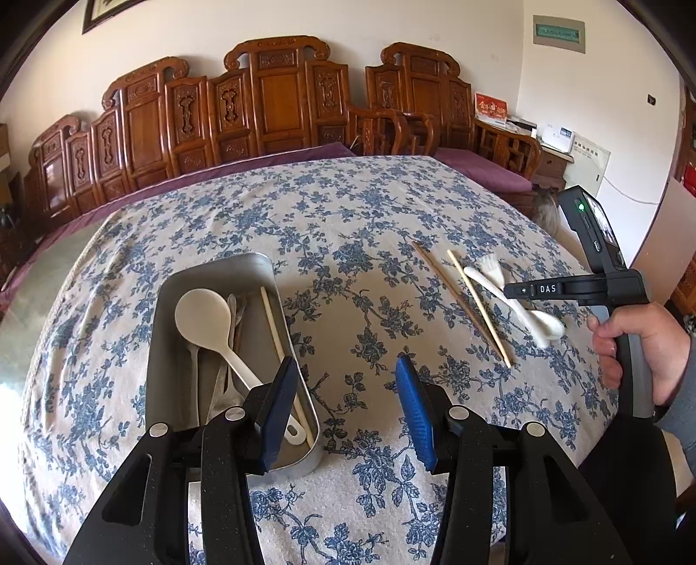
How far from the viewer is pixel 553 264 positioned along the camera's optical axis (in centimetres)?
35.7

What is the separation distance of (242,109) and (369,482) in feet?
4.581

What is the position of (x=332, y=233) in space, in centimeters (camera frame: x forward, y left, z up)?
(38.7, 2.2, 9.2)

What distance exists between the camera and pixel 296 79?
3.149 ft

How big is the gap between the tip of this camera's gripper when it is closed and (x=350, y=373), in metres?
0.102

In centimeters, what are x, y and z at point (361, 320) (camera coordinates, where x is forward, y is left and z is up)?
(26.9, -1.4, -2.5)

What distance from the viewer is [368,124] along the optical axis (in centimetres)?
93.6

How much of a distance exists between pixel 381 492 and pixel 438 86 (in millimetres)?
1736

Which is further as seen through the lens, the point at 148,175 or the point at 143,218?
the point at 148,175

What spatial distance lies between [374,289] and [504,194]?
1020 mm

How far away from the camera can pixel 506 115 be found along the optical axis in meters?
1.261

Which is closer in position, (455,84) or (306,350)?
(306,350)

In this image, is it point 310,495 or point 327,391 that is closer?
point 310,495

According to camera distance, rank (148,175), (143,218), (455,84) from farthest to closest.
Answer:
(455,84) > (148,175) > (143,218)

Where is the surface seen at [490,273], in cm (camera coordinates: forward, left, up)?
(32.9, -19.6, 3.1)

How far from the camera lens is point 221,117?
0.954 m

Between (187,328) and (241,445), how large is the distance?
186mm

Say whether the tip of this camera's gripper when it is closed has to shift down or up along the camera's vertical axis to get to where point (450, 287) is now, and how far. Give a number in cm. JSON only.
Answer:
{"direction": "up", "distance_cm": 4.5}

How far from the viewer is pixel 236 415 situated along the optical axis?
7.4 centimetres

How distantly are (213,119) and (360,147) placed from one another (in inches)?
28.49

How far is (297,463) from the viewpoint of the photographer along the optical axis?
128mm

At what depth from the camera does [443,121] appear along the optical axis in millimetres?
1247

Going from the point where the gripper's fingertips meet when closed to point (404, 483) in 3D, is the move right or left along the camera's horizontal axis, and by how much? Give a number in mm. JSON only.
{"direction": "right", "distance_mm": 42}

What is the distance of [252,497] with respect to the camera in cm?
14.5

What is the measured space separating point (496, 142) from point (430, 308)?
143.9cm

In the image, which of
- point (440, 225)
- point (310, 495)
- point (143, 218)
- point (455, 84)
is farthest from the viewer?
point (455, 84)

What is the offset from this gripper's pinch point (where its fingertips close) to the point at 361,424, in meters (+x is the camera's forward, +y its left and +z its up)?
(0.063, -0.011, -0.067)
